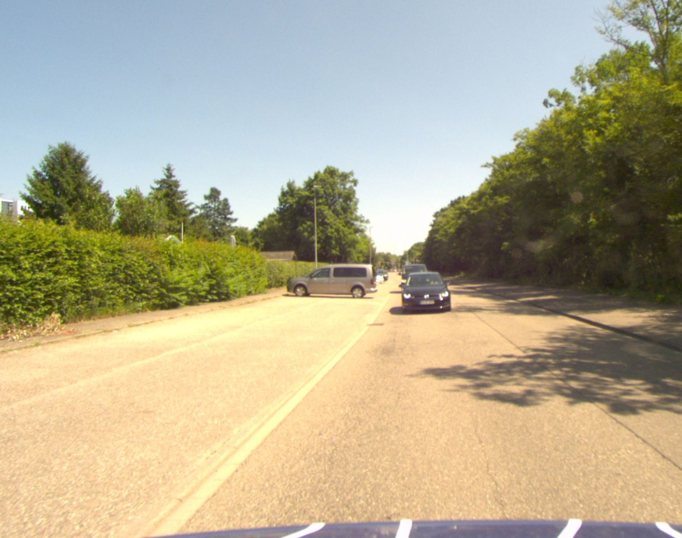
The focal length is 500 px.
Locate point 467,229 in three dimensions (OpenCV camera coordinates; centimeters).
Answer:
(1752, -532, 6574)

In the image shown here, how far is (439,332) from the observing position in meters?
12.3

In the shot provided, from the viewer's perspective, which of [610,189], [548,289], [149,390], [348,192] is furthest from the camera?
[348,192]

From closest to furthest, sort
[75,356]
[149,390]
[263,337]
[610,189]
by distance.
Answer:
1. [149,390]
2. [75,356]
3. [263,337]
4. [610,189]

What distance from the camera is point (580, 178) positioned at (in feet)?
79.4

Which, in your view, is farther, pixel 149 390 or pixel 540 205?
pixel 540 205

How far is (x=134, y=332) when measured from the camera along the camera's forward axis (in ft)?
42.6

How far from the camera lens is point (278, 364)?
30.0 feet

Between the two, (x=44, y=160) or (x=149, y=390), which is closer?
(x=149, y=390)

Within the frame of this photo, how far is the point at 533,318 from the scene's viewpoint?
15.4m

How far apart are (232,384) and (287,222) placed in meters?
59.0

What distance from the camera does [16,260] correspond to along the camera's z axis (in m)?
11.8

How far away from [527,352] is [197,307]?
13.9 meters

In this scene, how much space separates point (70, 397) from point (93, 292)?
24.5 ft

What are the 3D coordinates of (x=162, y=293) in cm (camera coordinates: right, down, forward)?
(-569, 83, 1746)

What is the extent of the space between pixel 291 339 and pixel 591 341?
6.91 metres

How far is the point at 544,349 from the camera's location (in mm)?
9279

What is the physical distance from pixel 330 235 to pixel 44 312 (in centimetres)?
5193

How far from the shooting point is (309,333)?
43.6 feet

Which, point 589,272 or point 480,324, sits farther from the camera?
point 589,272

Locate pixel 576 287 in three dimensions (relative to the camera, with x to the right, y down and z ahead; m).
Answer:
(14.13, 1.12, 27.98)

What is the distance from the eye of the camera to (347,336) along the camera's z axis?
12844mm

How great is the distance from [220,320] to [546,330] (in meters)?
9.59
